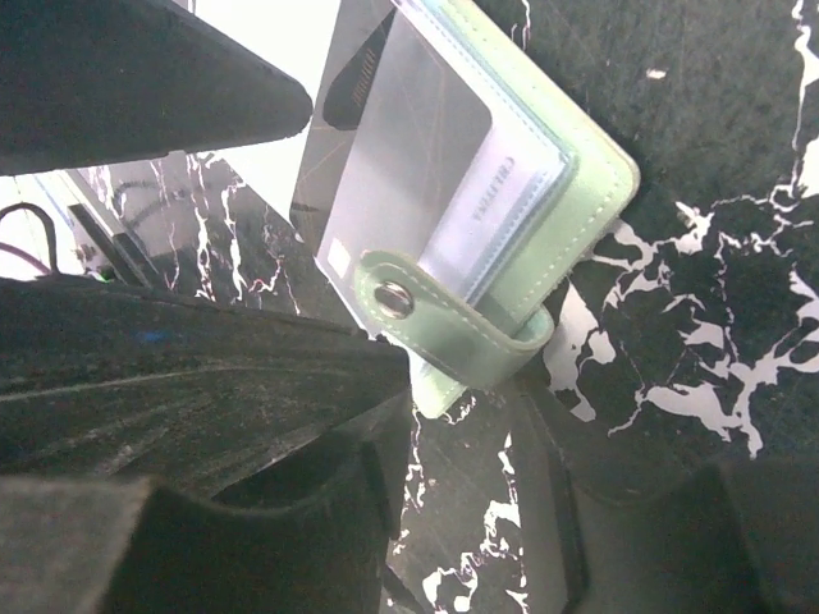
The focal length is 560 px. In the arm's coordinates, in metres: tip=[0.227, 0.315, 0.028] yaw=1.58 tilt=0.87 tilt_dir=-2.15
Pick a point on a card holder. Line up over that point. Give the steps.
Card holder: at (476, 339)
Going straight down, the gripper lands at: (495, 364)
Gap right in the picture ≈ 0.014 m (measured parallel to the ground, though from here the point appears left of the landing spot)
Gap up in the picture ≈ 0.022 m
Picture right, in the arm's axes = (cos(yaw), sin(yaw)) = (cos(1.58), sin(1.58)) = (-0.009, 1.000)
Picture up, in the arm's axes = (-sin(yaw), cos(yaw)) = (-1.000, -0.009)
Move = gap right × picture right + gap up × picture up = 0.014 × (-0.009, 1.000) + 0.022 × (-1.000, -0.009) = (-0.022, 0.014) m
Target = tip + move = (0.227, 0.315) + (-0.022, 0.014) = (0.205, 0.329) m
Distance to move = √((-0.022)² + 0.014²) = 0.026 m
Lined up already (within 0.02 m)? 0.026 ≥ 0.02, so no
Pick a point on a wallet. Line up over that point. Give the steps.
Wallet: at (469, 182)
Going straight down, the gripper lands at: (495, 364)
Gap right in the picture ≈ 0.004 m
Gap up in the picture ≈ 0.055 m
Picture right, in the arm's axes = (cos(yaw), sin(yaw)) = (cos(1.58), sin(1.58)) = (-0.009, 1.000)
Picture up, in the arm's axes = (-sin(yaw), cos(yaw)) = (-1.000, -0.009)
Move = gap right × picture right + gap up × picture up = 0.004 × (-0.009, 1.000) + 0.055 × (-1.000, -0.009) = (-0.055, 0.004) m
Target = tip + move = (0.227, 0.315) + (-0.055, 0.004) = (0.172, 0.319) m
Distance to move = √((-0.055)² + 0.004²) = 0.055 m
Lined up already (within 0.02 m)? 0.055 ≥ 0.02, so no
